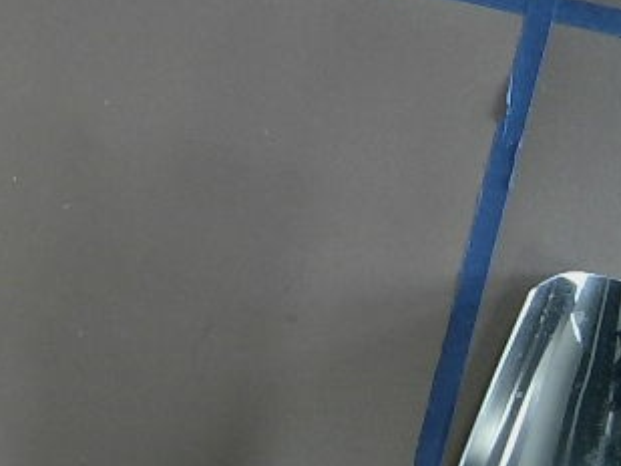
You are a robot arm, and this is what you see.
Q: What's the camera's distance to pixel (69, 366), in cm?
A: Maybe 35.6 centimeters.
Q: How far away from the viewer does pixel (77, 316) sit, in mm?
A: 357 millimeters, roughly.
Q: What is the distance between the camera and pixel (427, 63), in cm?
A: 35.8 centimeters, roughly.
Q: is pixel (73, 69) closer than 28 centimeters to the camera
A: No
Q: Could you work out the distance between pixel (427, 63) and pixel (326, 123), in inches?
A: Somewhere around 1.7 inches.
